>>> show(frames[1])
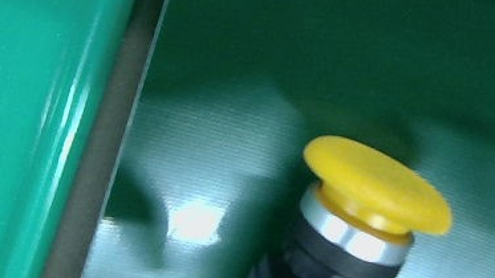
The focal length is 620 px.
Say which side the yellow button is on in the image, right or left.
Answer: right
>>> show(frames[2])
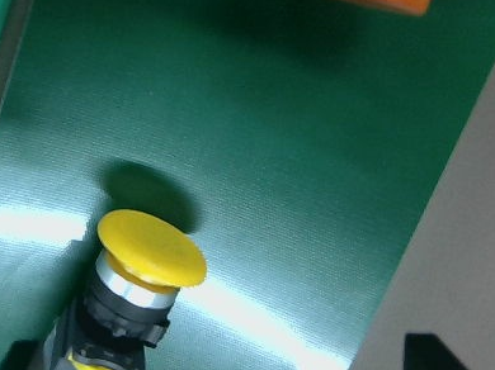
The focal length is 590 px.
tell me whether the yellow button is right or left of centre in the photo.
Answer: left
